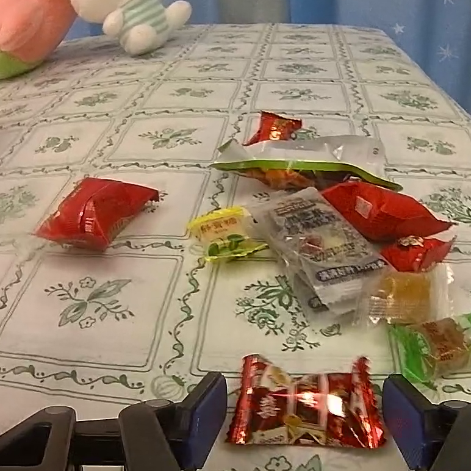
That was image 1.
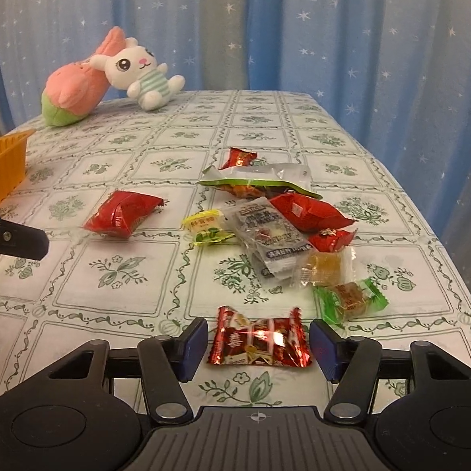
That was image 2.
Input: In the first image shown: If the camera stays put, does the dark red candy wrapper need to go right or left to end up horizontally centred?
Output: right
